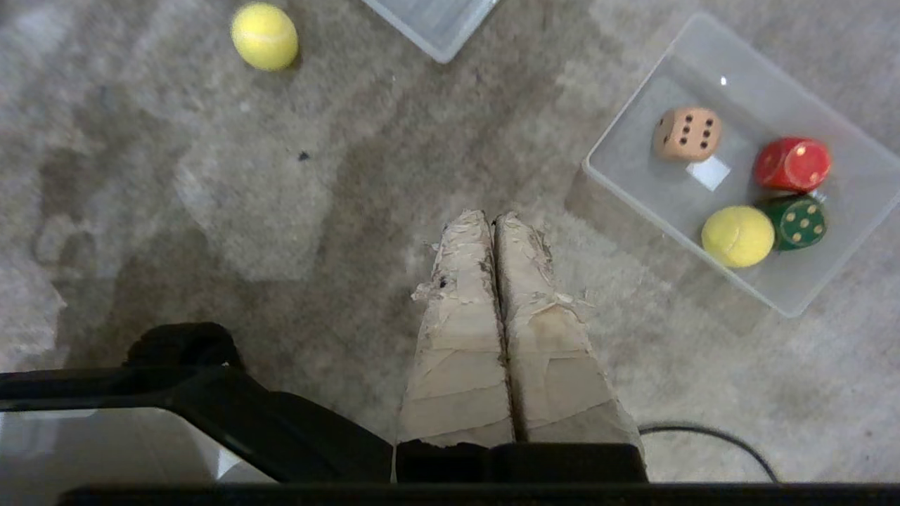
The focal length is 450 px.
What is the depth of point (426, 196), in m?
0.517
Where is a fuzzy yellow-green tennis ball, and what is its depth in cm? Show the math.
Location: (739, 230)
Edges: (715, 259), (762, 212)
Apparent size = √((762 - 715)² + (259 - 212)²) = 66 px
Physical size ≈ 6.3 cm
Distance = focal length × physical size / apparent size = 450 × 6.3 / 66 = 43.0 cm
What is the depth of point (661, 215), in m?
0.501
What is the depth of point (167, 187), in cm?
53.5
